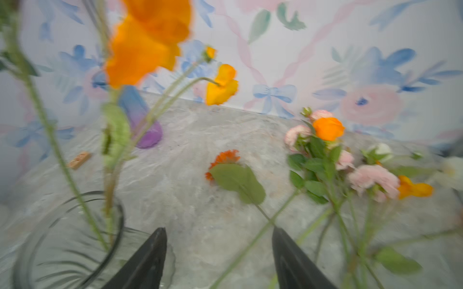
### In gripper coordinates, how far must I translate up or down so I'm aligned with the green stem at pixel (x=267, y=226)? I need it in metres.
0.229 metres down.

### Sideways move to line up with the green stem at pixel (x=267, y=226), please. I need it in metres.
0.103 metres to the right.

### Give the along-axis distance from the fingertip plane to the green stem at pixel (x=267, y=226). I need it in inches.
7.4 inches.

